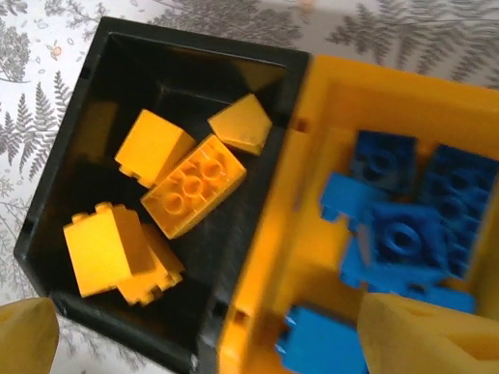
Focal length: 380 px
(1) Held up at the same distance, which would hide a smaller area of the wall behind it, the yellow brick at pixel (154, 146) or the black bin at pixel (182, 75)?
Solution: The yellow brick
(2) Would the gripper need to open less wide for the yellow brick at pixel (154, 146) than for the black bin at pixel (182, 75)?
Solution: Yes
